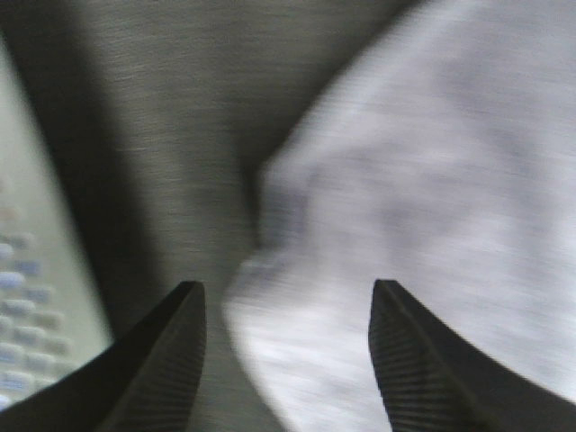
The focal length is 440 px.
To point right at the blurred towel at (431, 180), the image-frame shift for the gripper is up.
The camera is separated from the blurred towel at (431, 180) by 16.1 cm.
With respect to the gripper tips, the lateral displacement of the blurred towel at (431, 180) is 5.3 cm to the right.
